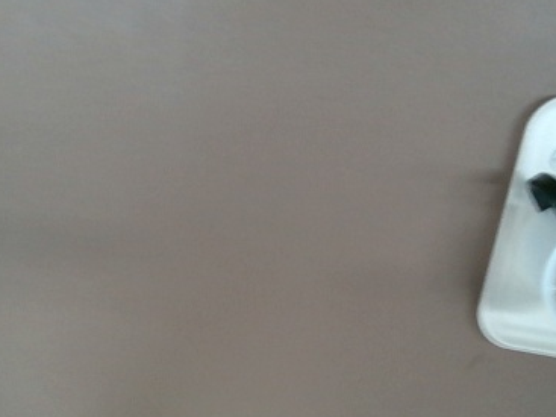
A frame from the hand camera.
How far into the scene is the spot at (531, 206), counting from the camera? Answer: roughly 48.9 centimeters
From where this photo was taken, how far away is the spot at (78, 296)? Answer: roughly 55.1 centimeters
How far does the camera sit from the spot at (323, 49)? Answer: roughly 48.3 centimeters
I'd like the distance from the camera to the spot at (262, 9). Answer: roughly 48.1 centimeters
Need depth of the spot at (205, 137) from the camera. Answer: roughly 50.8 centimeters
